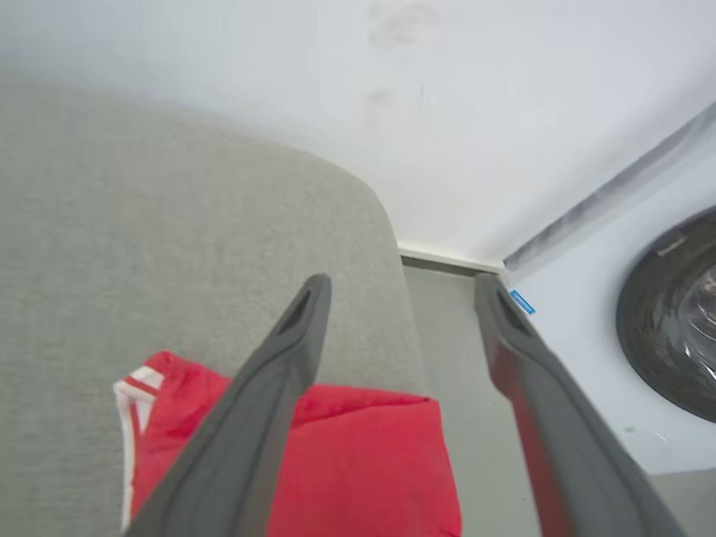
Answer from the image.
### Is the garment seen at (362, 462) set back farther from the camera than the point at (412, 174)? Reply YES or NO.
NO.

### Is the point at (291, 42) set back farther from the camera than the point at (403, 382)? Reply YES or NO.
YES.

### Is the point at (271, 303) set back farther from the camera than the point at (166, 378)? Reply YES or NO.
YES.

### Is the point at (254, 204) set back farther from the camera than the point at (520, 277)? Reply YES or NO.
NO.

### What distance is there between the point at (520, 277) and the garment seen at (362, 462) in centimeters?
Approximately 64.0cm.

